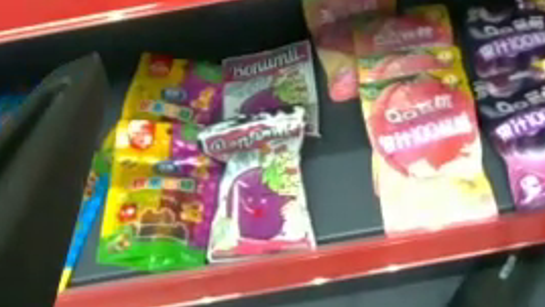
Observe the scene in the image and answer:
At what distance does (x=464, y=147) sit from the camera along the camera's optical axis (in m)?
0.667

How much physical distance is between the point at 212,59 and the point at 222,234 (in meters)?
0.234

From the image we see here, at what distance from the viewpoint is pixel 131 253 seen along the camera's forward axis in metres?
0.676

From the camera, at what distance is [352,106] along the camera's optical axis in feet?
2.419

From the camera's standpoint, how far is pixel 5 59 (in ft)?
2.740

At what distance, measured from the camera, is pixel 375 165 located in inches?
26.98

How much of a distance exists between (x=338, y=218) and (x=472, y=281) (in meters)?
0.405

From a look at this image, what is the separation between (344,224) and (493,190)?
0.500 feet

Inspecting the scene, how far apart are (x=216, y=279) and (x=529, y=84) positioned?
0.386m

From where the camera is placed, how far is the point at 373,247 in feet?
2.172

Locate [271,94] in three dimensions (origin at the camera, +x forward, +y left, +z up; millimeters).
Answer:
(749, -1, 66)

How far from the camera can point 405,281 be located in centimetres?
102.2

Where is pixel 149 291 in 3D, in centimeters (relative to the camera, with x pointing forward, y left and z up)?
(69.4, 12.1, -13.9)

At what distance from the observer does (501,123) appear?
2.241ft

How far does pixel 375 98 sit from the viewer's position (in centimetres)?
68.9

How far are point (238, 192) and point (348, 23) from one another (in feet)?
0.809

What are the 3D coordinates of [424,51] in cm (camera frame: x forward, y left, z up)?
(72.4, -16.9, 11.2)

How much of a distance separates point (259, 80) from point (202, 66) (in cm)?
7.2
